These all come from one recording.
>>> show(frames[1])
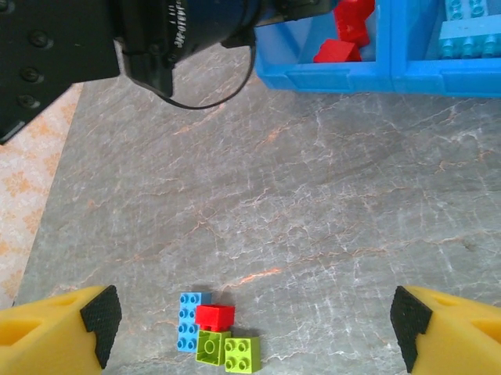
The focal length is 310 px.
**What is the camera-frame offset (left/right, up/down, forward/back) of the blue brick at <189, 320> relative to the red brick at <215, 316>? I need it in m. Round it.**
left 0.03, down 0.02, forward 0.03

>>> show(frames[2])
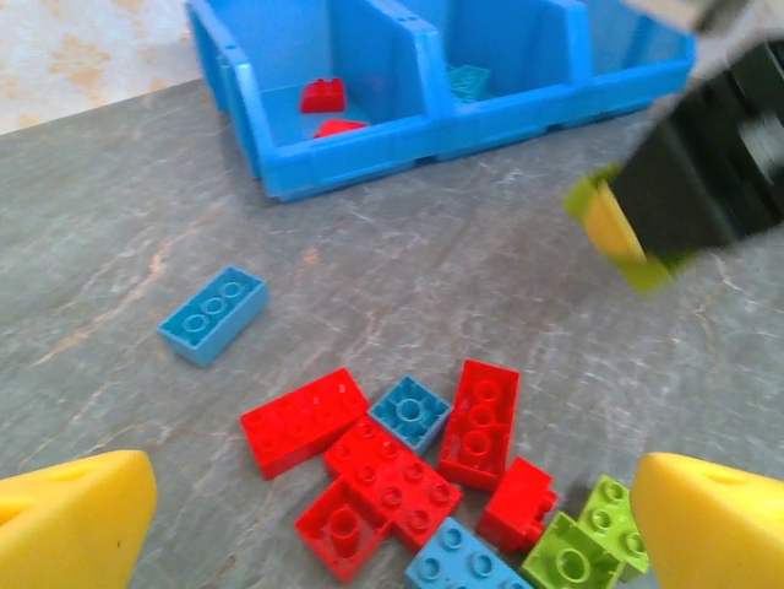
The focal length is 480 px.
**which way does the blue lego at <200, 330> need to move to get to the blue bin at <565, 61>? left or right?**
right

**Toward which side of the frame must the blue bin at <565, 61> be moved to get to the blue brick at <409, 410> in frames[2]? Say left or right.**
left

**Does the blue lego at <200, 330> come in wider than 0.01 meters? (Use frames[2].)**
yes

